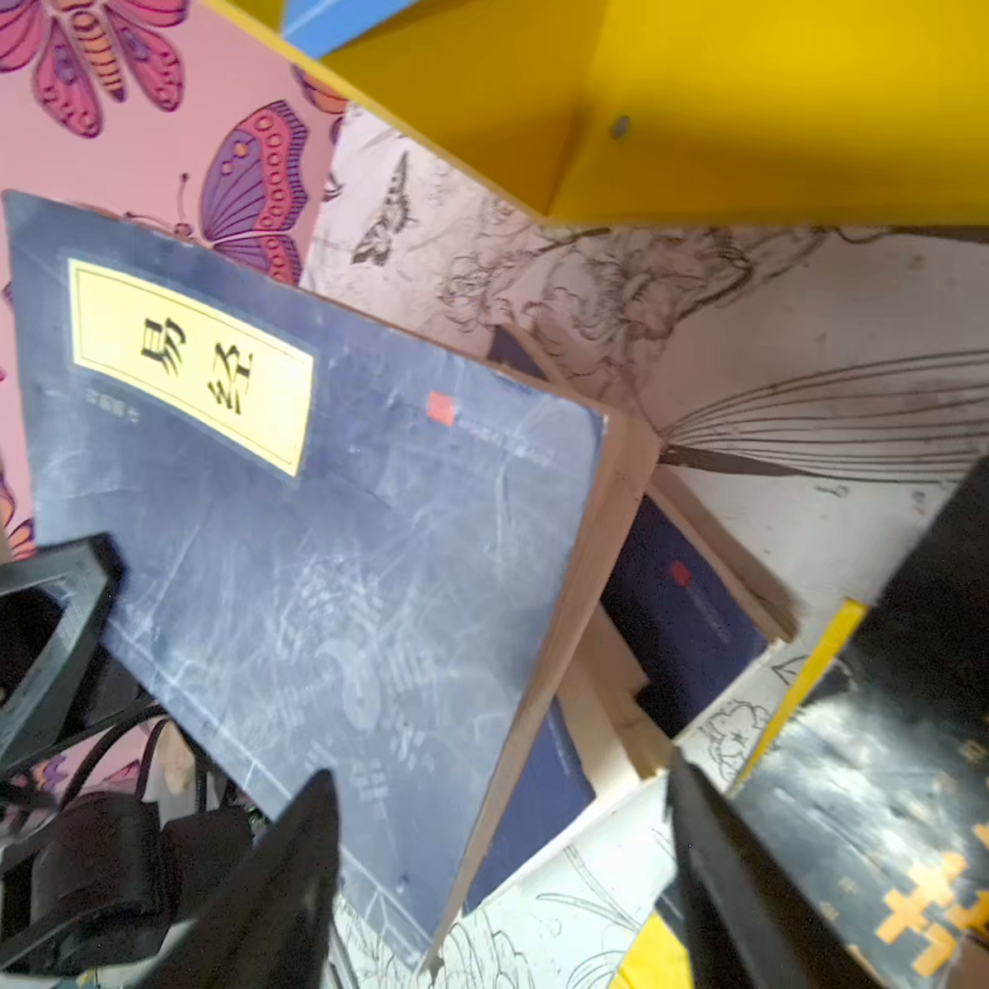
Q: In a top-to-bottom list of what's in the photo, would the book seen at (364,509) be placed after the yellow label seen at (150,338)?
A) yes B) no
A: A
Q: Placing cropped thumbnails of the yellow label seen at (150,338) and the book seen at (364,509) side by side in their original left-to-right order, which would be at the right end, the yellow label seen at (150,338) or the book seen at (364,509)?
A) the book B) the yellow label
A: A
Q: Sweeping across the picture rightward, which of the book seen at (364,509) or the yellow label seen at (150,338) gets touched first?
A) the yellow label B) the book
A: A
